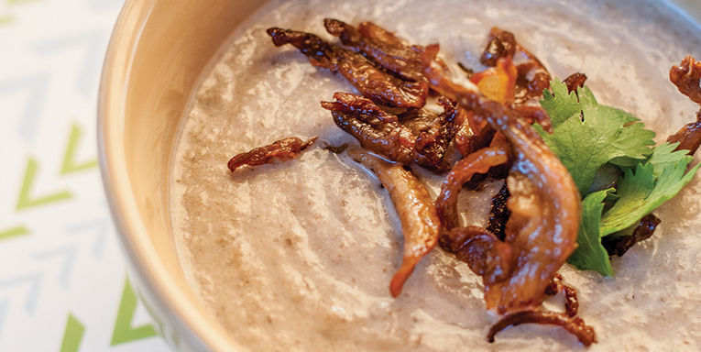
### Camera-to-cilantro sprig range (mm)? A rough figure will do.
It's roughly 167 millimeters from the lens.

